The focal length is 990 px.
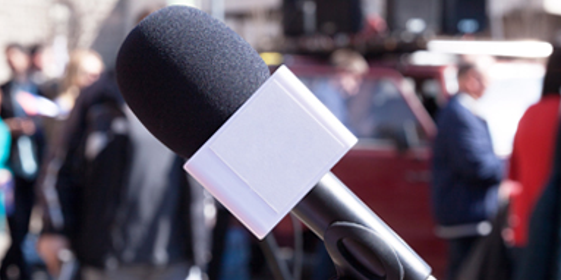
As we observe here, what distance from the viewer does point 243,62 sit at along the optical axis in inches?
50.0

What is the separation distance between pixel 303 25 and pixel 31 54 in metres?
2.91

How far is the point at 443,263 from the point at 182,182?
348 cm

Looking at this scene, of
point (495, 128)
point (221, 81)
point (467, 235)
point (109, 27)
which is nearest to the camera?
point (221, 81)

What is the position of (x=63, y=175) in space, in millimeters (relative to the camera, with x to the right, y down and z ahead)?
(-918, 149, 4191)

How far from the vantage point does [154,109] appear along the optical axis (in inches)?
51.1

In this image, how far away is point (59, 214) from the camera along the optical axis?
423 cm

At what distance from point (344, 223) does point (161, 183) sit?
2.82 m

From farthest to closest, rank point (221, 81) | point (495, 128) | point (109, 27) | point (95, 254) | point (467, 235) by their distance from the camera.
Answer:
point (109, 27) > point (495, 128) > point (467, 235) > point (95, 254) > point (221, 81)

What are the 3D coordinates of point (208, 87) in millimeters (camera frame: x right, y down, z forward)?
(-90, -66, 1241)

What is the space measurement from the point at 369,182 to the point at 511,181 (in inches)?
94.8

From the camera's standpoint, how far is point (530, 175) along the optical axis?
4585 millimetres

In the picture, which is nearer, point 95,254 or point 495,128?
point 95,254

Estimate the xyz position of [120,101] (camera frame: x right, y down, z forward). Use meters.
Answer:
(-0.65, -0.16, 4.05)

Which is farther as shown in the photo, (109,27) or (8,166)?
(109,27)

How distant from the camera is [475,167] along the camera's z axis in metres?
5.55

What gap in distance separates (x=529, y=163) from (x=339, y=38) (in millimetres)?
5616

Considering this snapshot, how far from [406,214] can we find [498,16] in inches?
981

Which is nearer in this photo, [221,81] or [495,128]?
[221,81]

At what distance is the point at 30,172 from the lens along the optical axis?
26.1 feet

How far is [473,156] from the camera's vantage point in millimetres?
5543

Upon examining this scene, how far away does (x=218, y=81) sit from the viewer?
48.8 inches

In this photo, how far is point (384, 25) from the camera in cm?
1105
